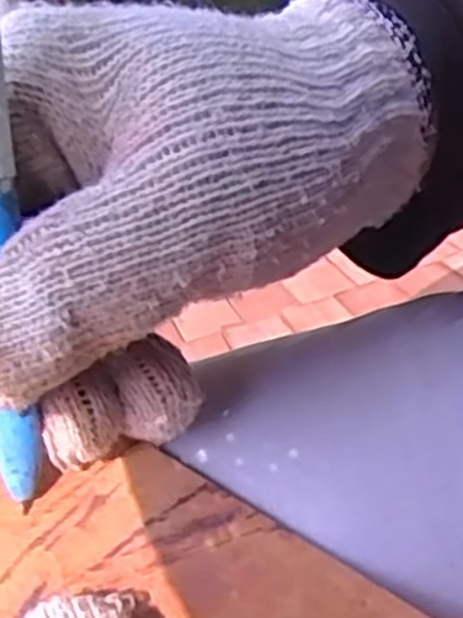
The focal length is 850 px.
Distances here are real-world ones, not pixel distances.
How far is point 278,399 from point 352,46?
0.317 feet

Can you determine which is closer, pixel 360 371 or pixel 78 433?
pixel 78 433

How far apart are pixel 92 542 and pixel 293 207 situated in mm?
95

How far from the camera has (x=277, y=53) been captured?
8.17 inches

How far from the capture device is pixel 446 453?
0.235 meters

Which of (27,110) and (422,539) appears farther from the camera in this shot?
(422,539)

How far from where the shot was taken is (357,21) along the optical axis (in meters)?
0.227

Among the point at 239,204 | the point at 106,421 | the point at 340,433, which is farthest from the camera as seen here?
the point at 340,433

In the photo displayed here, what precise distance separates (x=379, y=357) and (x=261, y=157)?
0.089 meters

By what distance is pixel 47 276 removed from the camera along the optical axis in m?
0.174

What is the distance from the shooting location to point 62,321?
0.173 metres

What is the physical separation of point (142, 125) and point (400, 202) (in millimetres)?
91

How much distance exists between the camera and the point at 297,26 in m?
0.224

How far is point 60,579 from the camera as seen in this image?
0.203 metres

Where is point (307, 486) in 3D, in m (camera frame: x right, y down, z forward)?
(0.020, 0.048, 0.227)

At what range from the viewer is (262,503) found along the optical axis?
0.225 m

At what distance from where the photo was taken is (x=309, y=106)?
0.670ft

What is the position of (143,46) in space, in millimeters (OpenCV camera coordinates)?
(-18, -56, 196)

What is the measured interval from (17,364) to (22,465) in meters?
0.039

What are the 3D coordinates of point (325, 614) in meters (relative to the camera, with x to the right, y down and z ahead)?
(0.023, 0.076, 0.205)

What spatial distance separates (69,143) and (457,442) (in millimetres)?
131

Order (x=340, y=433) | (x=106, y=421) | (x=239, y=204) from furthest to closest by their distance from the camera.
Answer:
1. (x=340, y=433)
2. (x=106, y=421)
3. (x=239, y=204)

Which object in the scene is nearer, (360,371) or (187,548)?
(187,548)
